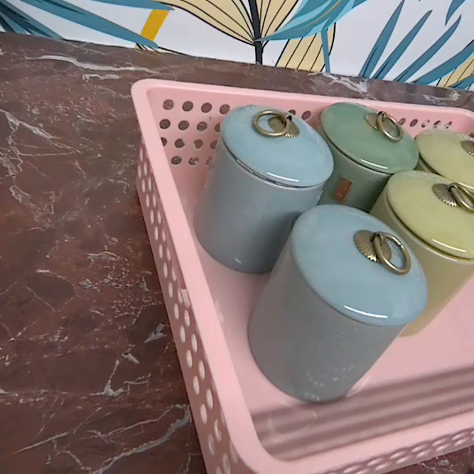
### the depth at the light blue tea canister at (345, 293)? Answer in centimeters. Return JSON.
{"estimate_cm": 24.1}

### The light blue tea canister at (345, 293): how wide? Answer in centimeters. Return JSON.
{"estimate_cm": 7.3}

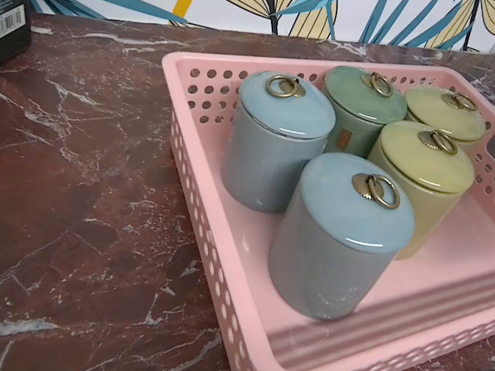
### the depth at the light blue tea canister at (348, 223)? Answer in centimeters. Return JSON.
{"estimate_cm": 24.6}

